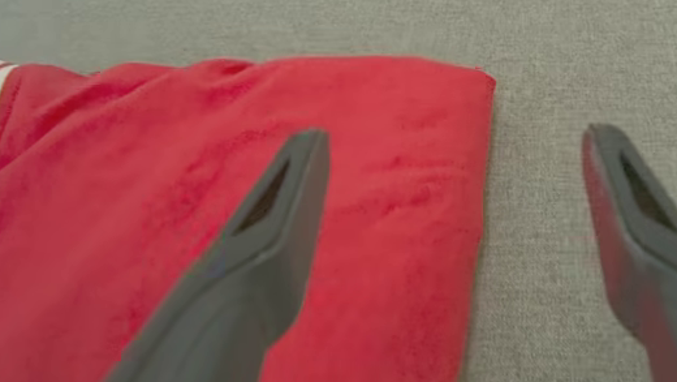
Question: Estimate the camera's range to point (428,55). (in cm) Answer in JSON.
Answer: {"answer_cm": 28.8}

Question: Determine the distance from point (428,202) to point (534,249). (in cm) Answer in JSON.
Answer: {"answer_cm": 4.2}

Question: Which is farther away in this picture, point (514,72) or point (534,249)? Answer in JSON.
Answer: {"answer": "point (514,72)"}

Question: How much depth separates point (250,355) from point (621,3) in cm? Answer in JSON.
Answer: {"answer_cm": 19.2}

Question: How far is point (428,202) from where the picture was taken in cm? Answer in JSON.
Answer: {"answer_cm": 20.5}

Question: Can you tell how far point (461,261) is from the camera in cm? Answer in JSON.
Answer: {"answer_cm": 19.8}

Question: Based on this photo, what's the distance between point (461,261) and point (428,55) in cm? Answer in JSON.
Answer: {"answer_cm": 12.3}

